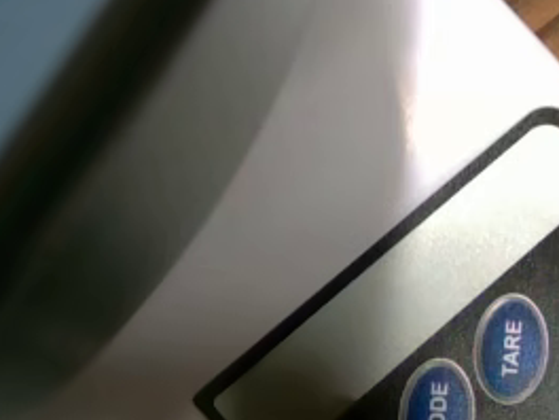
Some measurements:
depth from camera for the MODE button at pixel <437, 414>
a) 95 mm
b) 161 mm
a) 95 mm
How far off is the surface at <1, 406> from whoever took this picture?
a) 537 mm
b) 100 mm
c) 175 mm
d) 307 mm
b) 100 mm
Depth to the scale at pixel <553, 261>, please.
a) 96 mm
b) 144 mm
a) 96 mm
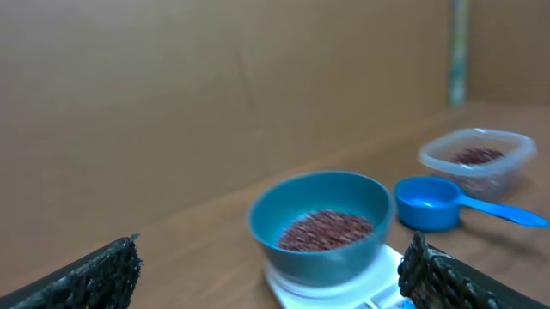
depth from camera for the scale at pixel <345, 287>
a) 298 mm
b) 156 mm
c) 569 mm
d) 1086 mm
a) 298 mm
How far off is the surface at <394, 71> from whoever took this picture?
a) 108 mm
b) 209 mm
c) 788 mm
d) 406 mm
c) 788 mm
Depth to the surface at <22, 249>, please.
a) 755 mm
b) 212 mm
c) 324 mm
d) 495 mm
d) 495 mm
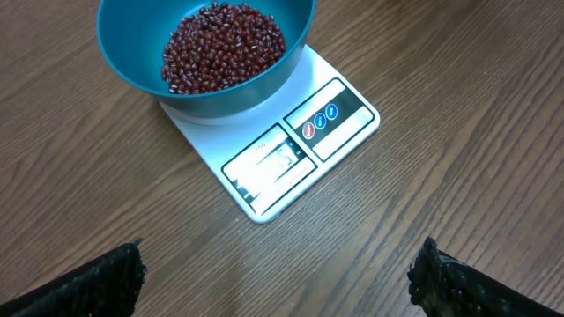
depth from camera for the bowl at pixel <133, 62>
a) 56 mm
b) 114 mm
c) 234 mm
c) 234 mm
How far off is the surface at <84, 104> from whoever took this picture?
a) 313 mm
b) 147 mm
a) 313 mm
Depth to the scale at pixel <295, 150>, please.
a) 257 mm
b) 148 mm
a) 257 mm
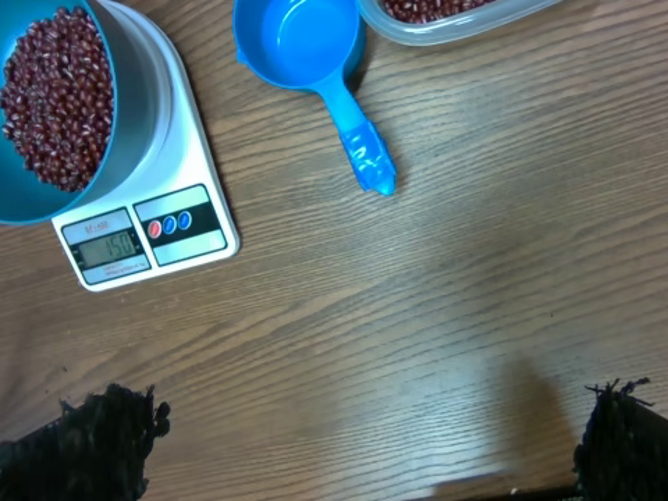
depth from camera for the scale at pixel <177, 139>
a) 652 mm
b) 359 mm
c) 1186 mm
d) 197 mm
b) 359 mm
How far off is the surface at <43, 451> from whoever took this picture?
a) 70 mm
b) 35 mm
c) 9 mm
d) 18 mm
a) 70 mm
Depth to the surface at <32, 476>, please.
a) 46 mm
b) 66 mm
b) 66 mm
